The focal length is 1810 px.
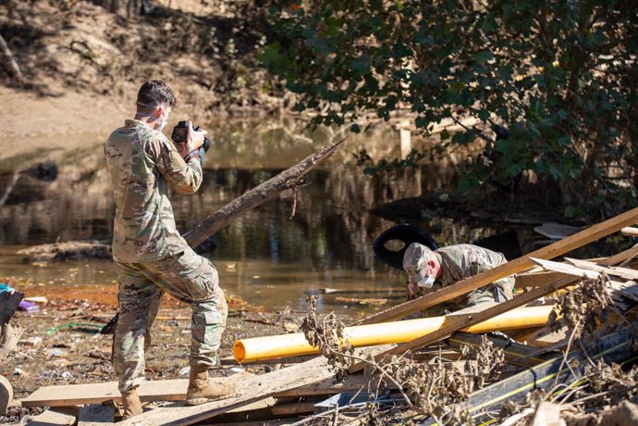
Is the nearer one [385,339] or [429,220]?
[385,339]

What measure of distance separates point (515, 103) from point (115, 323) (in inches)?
301

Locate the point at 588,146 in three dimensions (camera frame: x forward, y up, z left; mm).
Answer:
(24641, 898, -3659)

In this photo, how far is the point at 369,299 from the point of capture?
1946 cm

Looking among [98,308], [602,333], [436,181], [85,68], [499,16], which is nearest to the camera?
[602,333]

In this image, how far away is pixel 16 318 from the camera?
683 inches

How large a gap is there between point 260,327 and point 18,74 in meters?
34.0

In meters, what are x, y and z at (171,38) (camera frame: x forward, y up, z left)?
(56.41, 5.42, 4.58)

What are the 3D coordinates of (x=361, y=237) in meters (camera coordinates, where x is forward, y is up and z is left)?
(26.23, -0.35, -0.62)

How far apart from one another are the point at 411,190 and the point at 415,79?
11.0 meters

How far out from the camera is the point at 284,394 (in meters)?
9.91

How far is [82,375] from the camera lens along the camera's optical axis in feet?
45.7

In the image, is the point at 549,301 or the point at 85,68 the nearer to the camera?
the point at 549,301

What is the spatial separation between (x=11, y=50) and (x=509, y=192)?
87.2ft

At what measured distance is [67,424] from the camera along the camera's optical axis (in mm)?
10606

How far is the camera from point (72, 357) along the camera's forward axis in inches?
587

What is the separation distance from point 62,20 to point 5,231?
28.8 m

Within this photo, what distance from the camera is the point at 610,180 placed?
25.6m

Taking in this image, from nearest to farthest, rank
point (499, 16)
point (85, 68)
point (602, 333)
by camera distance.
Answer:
1. point (602, 333)
2. point (499, 16)
3. point (85, 68)

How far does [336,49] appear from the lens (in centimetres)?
2321

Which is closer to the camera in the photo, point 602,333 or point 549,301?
point 602,333

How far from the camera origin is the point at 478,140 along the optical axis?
144 ft

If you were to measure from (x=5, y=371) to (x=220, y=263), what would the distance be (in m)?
8.80
